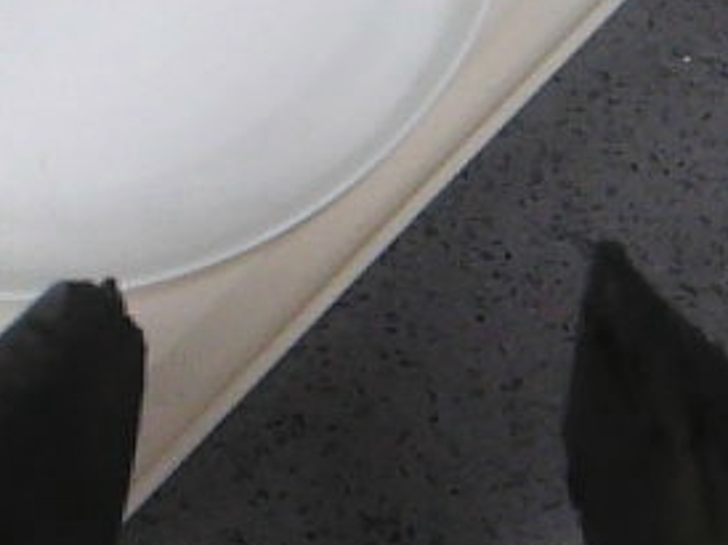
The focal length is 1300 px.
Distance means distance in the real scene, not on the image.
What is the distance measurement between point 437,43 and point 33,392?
0.552 feet

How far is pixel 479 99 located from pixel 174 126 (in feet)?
0.202

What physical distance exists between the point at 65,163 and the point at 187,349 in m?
0.045

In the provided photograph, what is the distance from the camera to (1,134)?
258 mm

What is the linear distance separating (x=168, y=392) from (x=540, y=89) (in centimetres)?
9.5

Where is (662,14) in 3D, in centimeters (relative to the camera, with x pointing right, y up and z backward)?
(6.2, 5.3, -26.7)

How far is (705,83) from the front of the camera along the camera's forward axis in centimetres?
26.4

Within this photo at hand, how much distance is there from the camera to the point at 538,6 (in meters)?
0.266

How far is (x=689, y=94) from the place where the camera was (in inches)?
10.37

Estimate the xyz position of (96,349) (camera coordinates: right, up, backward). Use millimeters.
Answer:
(-22, -6, -111)

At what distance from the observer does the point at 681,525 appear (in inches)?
3.86

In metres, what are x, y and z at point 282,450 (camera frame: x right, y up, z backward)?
(-0.015, -0.032, -0.248)

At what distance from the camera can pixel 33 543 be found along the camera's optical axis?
9.9cm

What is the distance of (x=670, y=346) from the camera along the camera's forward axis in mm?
106

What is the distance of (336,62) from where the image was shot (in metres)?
0.260

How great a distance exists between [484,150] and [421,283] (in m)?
0.030

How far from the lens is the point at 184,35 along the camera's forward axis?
0.263 m

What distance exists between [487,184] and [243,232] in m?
0.050
